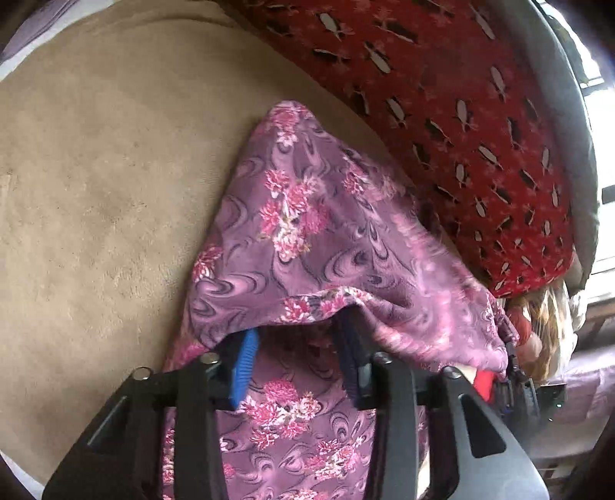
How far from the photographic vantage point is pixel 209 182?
0.524 feet

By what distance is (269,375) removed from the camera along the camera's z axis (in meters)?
0.151

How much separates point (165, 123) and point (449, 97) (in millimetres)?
334

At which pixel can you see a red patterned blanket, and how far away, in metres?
[442,96], 0.223 metres

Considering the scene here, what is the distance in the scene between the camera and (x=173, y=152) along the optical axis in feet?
0.488

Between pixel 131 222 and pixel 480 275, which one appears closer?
pixel 131 222

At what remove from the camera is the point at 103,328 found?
0.109 m

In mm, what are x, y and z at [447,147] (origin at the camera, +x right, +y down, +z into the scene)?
(227, -160, 282)

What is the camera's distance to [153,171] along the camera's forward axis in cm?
14.0

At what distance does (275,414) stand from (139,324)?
0.115 m

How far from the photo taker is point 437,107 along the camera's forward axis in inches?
9.42

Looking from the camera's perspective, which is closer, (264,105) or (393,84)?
(264,105)

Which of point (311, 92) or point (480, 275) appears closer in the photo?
point (311, 92)

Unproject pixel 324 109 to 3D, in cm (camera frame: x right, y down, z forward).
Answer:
(3.2, -16.9, 24.4)

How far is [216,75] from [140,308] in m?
0.218

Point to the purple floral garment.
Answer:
(308, 215)

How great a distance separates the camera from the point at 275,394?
0.150 metres

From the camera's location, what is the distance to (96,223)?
0.115m

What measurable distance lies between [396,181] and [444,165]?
131 millimetres
